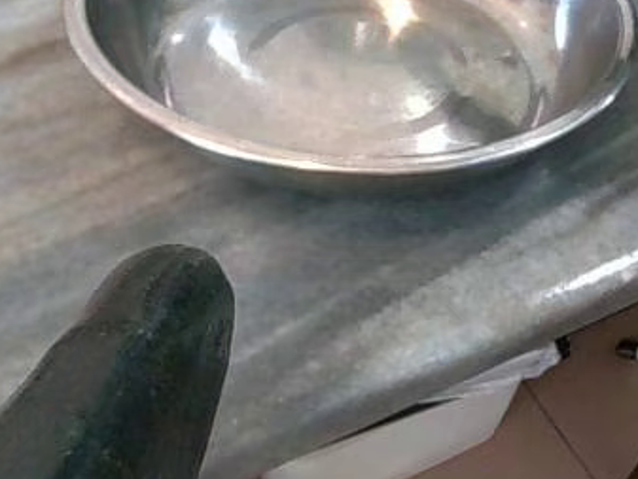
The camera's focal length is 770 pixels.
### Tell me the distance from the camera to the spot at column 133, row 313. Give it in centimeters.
8.2 cm

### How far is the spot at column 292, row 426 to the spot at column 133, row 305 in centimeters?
7.8 cm

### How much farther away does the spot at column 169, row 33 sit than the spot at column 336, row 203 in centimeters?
4.6 cm

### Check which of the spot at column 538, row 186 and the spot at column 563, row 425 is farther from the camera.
The spot at column 563, row 425

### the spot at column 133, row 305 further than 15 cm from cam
Nope

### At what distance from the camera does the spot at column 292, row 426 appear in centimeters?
15.4 cm

